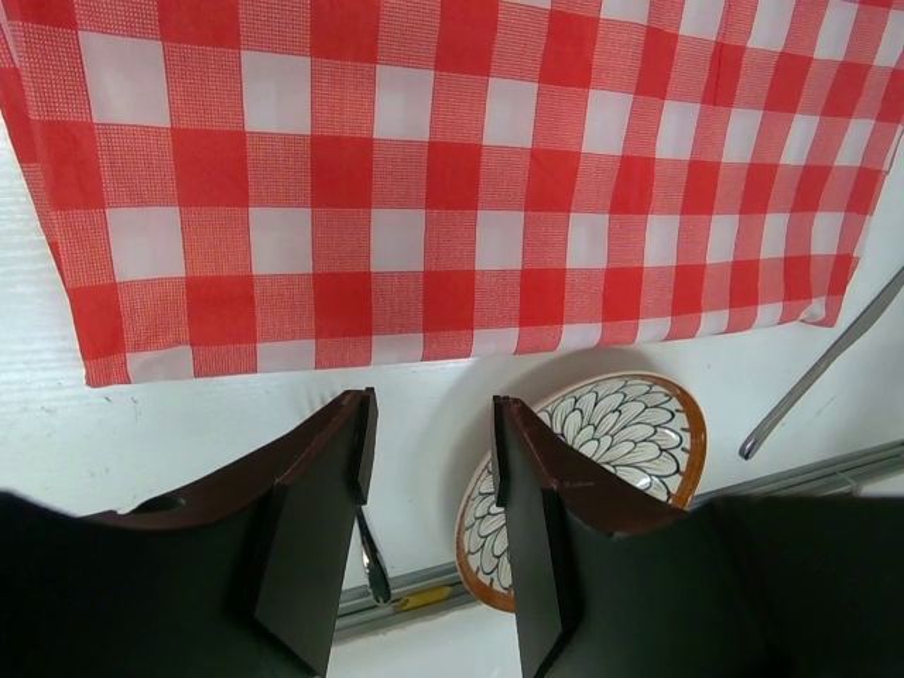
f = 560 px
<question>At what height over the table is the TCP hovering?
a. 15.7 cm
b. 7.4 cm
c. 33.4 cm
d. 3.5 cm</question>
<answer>a</answer>
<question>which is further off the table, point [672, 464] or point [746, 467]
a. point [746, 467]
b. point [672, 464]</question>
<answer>b</answer>
